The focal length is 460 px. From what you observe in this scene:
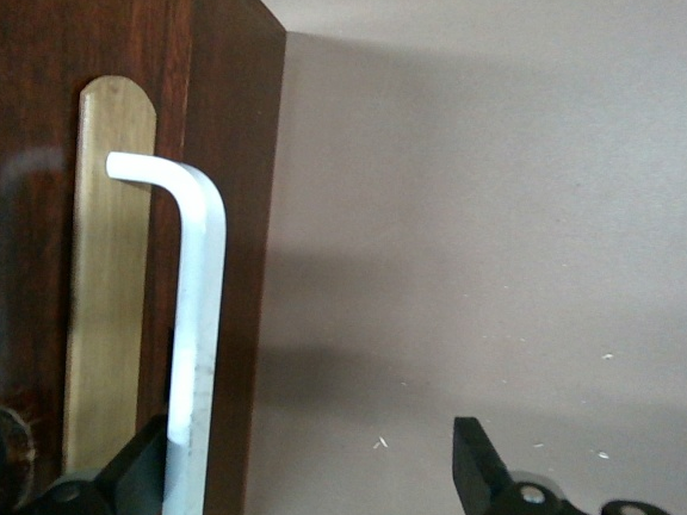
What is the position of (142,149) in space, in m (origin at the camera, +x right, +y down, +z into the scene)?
(-0.064, -0.035, 0.149)

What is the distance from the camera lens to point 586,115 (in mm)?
234

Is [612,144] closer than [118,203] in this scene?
No

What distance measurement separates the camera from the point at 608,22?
0.229 m

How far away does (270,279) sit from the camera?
0.288 meters

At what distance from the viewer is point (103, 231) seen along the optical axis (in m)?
0.136

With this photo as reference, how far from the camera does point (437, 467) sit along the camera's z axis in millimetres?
268

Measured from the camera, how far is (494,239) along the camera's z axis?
0.822 ft

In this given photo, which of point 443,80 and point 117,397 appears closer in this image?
point 117,397

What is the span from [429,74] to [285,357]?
18.6cm

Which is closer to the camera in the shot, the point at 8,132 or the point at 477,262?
the point at 8,132

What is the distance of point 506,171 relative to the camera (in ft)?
0.810

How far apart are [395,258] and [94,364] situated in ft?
0.554

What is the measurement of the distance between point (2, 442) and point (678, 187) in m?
0.285

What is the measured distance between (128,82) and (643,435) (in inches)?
11.13

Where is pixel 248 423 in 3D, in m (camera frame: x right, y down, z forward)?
(-0.060, 0.106, 0.292)

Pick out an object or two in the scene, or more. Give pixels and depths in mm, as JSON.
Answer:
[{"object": "bar", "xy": [192, 358], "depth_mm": 132}]

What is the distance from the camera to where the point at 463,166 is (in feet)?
0.829
